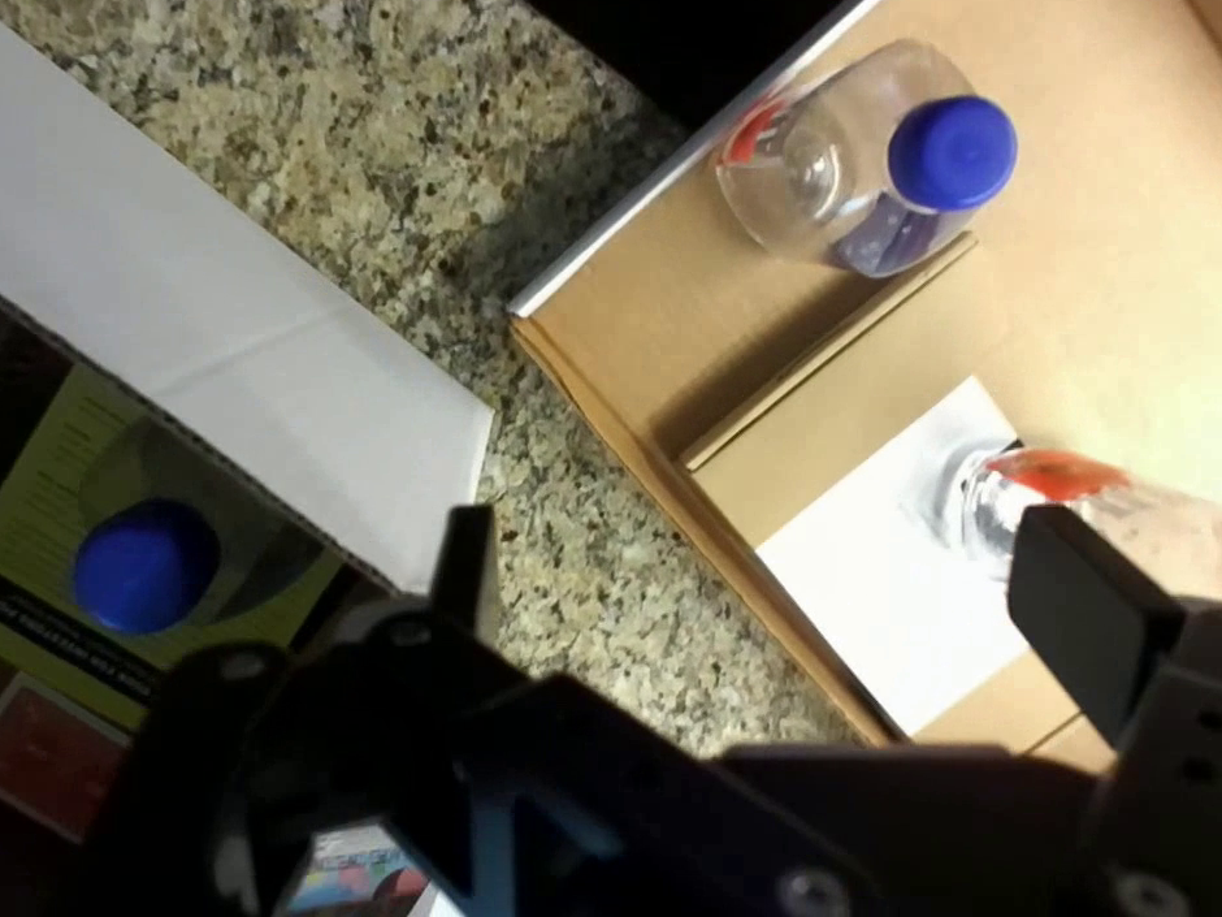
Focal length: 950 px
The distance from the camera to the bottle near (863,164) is eleven inches.
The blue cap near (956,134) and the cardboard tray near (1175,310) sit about eleven inches from each other.
